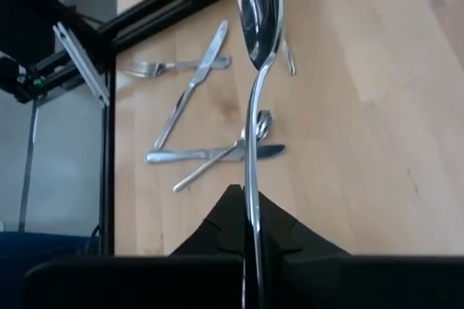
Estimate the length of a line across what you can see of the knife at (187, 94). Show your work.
True size ≈ 22.1 cm
Edges: (158, 148), (228, 23)
Apparent size = √((228 − 158)² + (148 − 23)²) = 143 px
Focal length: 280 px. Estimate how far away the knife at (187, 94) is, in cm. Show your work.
Distance = focal length × true size / apparent size = 280 × 22.1 / 143 = 43.3 cm
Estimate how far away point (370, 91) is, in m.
0.310
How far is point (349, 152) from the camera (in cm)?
30.4
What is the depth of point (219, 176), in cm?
37.0
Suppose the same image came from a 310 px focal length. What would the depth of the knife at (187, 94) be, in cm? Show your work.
Distance = focal length × true size / apparent size = 310 × 22.1 / 143 = 47.9 cm
